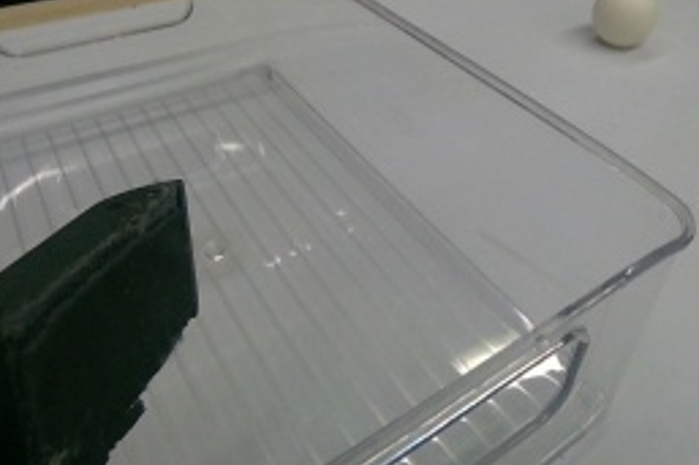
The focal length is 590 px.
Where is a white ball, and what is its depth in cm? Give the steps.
Location: (624, 6)
Endpoints: (594, 14), (656, 14)
Size in pixels = 656 − 594 = 62 px
True size ≈ 3.8 cm
Depth = focal length × true size / size in pixels = 590 × 3.8 / 62 = 36.2 cm
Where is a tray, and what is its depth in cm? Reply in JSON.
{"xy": [428, 232], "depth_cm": 24.3}
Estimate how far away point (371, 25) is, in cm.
23.2
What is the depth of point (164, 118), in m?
0.301
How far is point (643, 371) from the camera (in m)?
0.198
